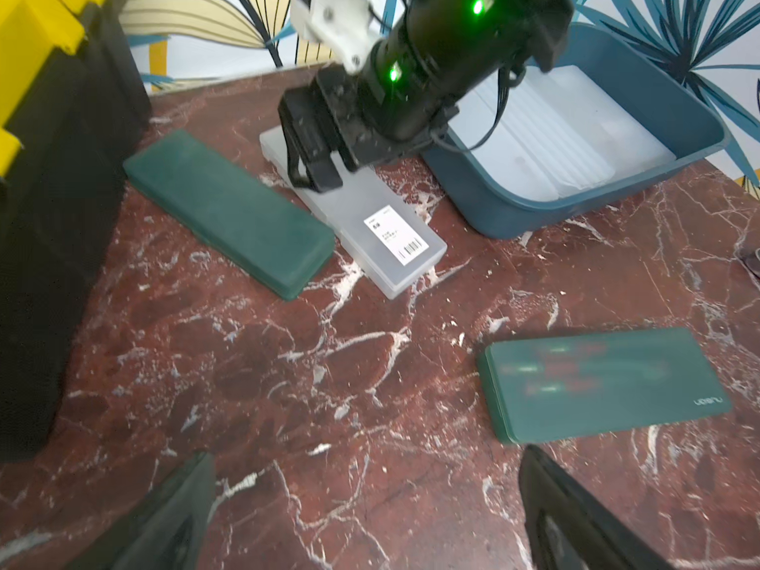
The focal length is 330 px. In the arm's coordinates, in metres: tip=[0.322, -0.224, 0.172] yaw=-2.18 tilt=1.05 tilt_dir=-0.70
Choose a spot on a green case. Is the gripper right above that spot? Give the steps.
Green case: pixel (235, 214)
Spot straight below the gripper: (328, 484)
Error right in the picture ≈ -0.096 m
Error up in the picture ≈ 0.189 m
Picture right, in the arm's axes = (cos(yaw), sin(yaw)) = (cos(-2.18), sin(-2.18)) = (-0.572, -0.820)
Picture up, in the arm's axes = (-sin(yaw), cos(yaw)) = (0.820, -0.572)
Move = error right × picture right + error up × picture up = -0.096 × (-0.572, -0.820) + 0.189 × (0.820, -0.572) = (0.210, -0.029) m
Target = tip + move = (0.322, -0.224) + (0.210, -0.029) = (0.532, -0.253) m
Distance to move = √(0.210² + (-0.029)²) = 0.212 m
Lined up (within 0.02 m)? 0.212 ≥ 0.02, so no
